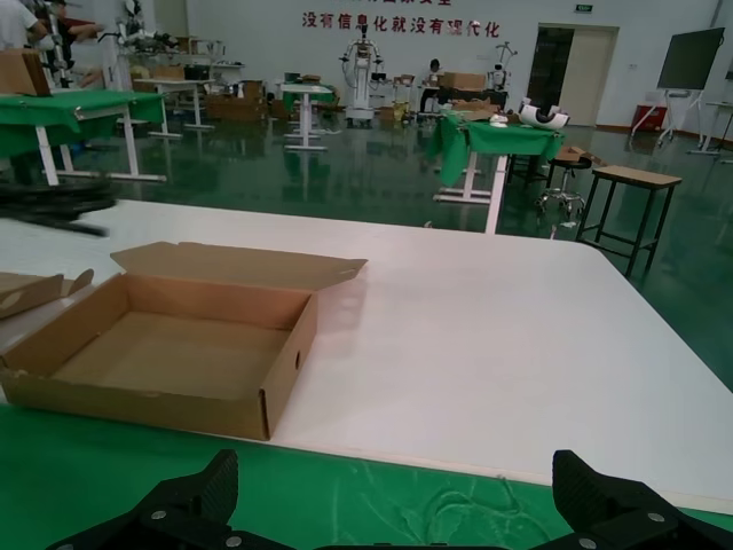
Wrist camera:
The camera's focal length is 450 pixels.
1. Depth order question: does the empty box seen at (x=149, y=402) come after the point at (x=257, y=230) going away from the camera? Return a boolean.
false
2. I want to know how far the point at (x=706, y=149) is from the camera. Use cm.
611.6
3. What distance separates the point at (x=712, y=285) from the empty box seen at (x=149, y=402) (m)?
3.204
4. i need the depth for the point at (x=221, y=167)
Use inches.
176.0
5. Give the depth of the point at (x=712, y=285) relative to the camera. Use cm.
266.1
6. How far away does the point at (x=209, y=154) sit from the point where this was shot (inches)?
194.6
